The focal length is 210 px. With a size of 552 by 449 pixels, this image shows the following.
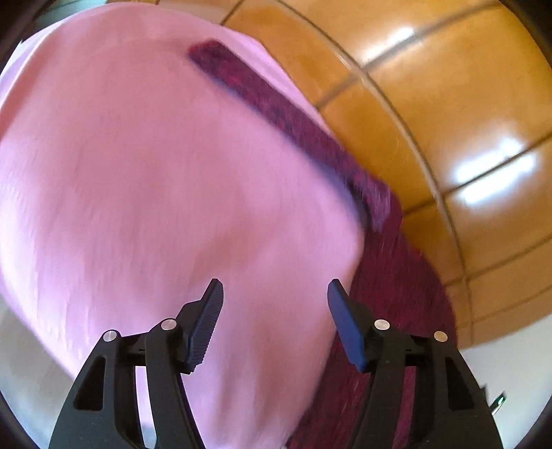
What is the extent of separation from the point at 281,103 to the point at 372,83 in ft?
0.943

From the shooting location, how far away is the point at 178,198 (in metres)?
0.143

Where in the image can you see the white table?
(21, 345)

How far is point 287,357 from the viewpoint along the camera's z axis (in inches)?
6.16

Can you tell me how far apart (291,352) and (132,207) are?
0.167 meters

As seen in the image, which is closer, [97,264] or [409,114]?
[97,264]

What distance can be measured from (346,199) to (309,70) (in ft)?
1.180

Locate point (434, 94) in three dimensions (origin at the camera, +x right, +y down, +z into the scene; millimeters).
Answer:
(375, -322, 317)

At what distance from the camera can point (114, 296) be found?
8.9 centimetres

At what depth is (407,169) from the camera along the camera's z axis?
1.547 feet

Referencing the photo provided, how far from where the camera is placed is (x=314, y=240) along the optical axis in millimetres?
231

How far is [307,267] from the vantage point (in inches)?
8.25

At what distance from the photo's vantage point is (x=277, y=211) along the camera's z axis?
204 mm

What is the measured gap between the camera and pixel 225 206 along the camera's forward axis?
167mm

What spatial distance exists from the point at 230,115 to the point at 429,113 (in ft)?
1.552

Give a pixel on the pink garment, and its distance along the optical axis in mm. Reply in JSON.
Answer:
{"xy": [155, 173], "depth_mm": 134}

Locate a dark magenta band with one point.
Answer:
(276,107)

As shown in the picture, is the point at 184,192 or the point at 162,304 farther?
the point at 184,192

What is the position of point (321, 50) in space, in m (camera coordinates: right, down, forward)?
(0.108, -0.428, 0.362)

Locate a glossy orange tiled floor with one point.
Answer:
[449,86]

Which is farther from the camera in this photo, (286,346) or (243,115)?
(243,115)
